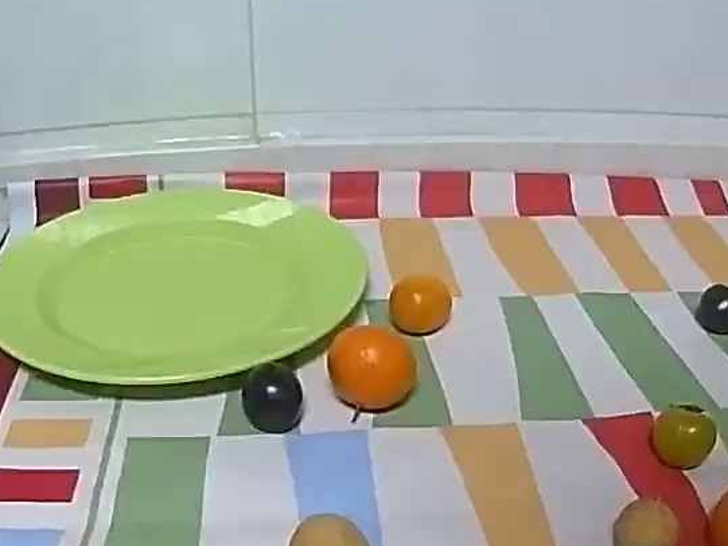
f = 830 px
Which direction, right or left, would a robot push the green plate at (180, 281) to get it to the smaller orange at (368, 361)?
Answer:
right
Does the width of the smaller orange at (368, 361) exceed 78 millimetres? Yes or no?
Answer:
No.
